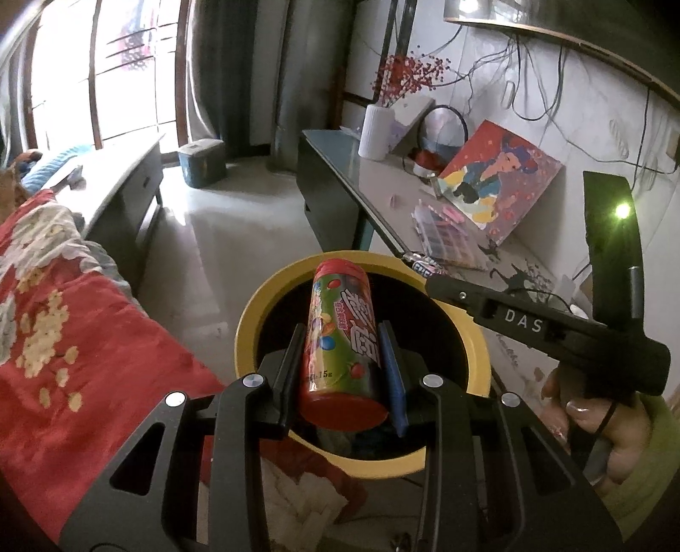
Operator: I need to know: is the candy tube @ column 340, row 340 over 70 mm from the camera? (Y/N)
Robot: Y
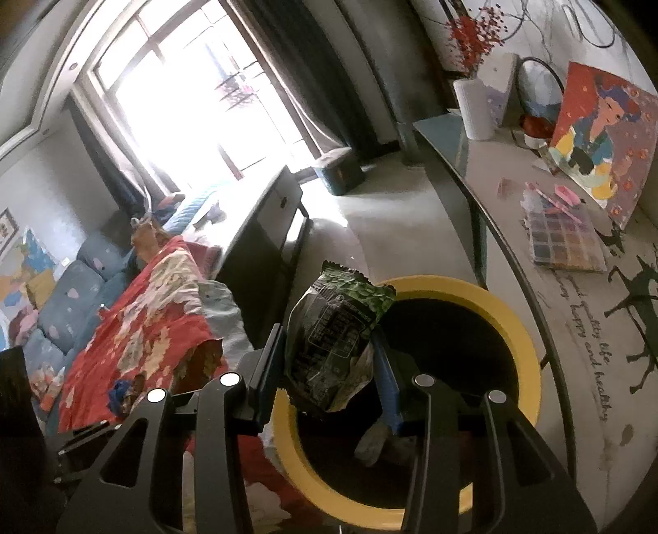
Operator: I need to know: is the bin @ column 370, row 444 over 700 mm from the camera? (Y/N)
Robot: N
